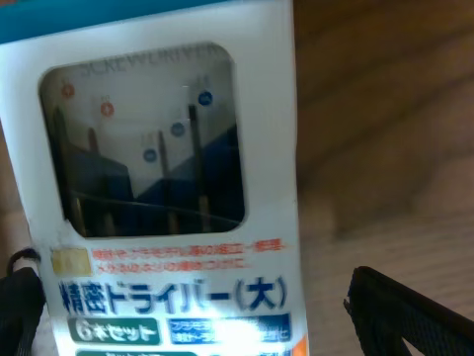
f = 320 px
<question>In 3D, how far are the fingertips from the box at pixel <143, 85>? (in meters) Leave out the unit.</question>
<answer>0.06</answer>
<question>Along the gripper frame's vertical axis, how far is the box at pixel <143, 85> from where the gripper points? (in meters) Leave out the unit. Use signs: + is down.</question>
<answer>-0.06</answer>
